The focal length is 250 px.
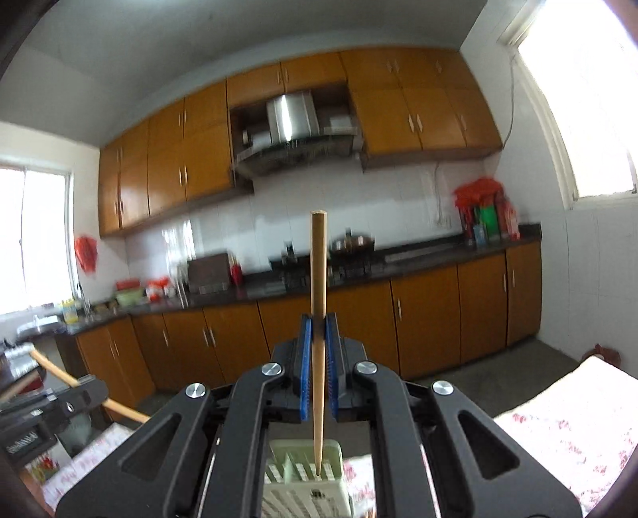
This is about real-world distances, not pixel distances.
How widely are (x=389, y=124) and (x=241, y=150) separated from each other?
1.083 m

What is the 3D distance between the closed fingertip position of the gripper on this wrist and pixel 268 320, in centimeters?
128.4

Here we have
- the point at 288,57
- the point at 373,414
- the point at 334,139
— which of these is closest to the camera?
the point at 373,414

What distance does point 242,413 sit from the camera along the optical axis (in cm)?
5.7

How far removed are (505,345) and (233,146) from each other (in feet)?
7.623

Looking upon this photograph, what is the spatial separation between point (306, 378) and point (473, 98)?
7.004 ft

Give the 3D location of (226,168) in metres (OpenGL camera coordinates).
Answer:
(-0.620, 0.612, -1.505)

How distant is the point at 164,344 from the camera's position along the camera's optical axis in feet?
4.702

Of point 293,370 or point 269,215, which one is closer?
point 293,370

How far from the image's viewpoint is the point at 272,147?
1397mm

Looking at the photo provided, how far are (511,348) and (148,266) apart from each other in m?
3.197

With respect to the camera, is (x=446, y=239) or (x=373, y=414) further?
(x=446, y=239)

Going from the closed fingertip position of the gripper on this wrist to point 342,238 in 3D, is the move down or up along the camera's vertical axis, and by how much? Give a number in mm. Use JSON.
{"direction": "up", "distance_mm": 159}

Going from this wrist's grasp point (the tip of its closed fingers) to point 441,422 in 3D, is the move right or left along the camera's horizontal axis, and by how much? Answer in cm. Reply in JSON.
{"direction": "right", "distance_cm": 3.4}

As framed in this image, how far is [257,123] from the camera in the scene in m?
1.808

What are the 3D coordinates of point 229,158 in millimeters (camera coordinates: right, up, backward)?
(-601, 679, -1499)

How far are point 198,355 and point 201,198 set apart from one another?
1097 millimetres

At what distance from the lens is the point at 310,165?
5.947 feet

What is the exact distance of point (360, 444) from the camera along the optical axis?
0.925 m

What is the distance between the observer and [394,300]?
4.188ft

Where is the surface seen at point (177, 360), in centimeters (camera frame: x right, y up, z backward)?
(-99.8, -72.0, -143.2)

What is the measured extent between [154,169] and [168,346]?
1.357 m

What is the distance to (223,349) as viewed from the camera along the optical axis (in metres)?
1.383

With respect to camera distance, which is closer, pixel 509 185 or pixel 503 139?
pixel 503 139

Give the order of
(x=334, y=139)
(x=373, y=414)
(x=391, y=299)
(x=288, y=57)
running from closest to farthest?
(x=373, y=414), (x=391, y=299), (x=334, y=139), (x=288, y=57)

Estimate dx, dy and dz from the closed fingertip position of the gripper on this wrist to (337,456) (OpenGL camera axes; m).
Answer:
(0.019, -0.169, -0.066)

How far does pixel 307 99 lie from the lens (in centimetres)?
148.6
